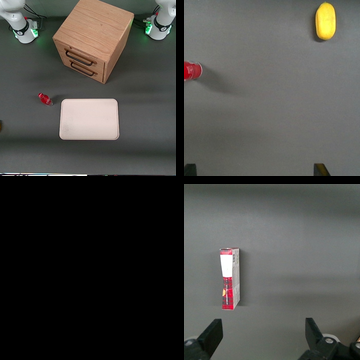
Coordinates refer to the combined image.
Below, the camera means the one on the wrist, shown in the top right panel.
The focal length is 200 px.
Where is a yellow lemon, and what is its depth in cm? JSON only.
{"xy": [325, 21], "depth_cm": 46.7}
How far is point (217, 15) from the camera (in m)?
0.522
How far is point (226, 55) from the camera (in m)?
0.542
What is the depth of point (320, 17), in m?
0.469
